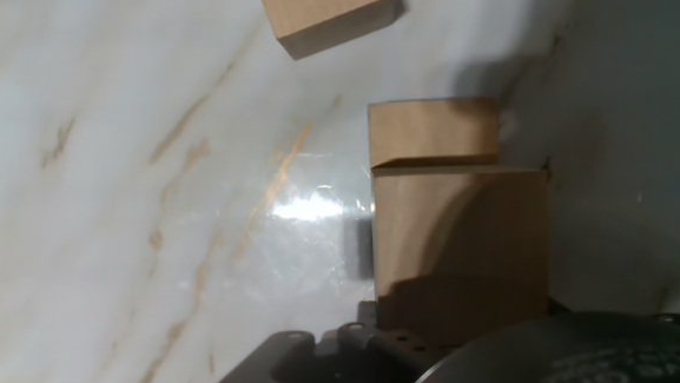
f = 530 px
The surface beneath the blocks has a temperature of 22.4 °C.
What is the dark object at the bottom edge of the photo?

It appears to be part of the gripper.

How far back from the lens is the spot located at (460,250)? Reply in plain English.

Somewhere near 6.4 inches.

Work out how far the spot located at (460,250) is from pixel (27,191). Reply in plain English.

I get 10.3 inches.

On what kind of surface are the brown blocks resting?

A white marble-patterned surface

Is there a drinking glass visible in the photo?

No, there is no drinking glass visible.

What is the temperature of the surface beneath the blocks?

22.4 °C

